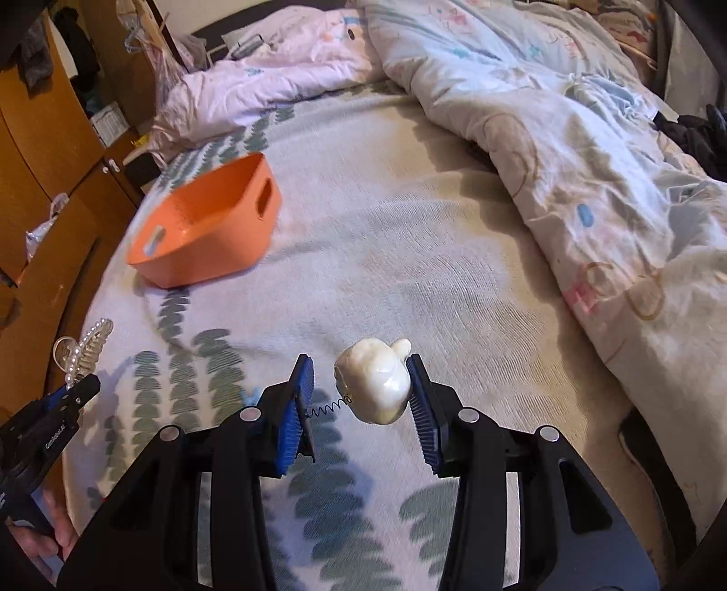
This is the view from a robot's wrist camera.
**Question:** What's the distance to the surface at column 407, row 444 from the camera position? I need it in mm.
**Answer:** 159 mm.

**Question:** Depth to the surface at column 192, row 418, please. I need it in mm.
**Answer:** 203 mm.

**Question:** So is the surface at column 318, row 114 further from the camera than 300 mm, would you say? True or false?
**Answer:** True.

**Question:** Which has the lower depth value, the surface at column 531, row 294 or the surface at column 228, row 303?
**Answer:** The surface at column 531, row 294.

**Question:** whether the surface at column 222, row 370 is farther from the viewer than the surface at column 129, row 195
True or false?
**Answer:** False.

**Question:** Straight-line distance, the surface at column 407, row 444 to the surface at column 531, row 294? I need it in mm.
**Answer:** 150 mm.

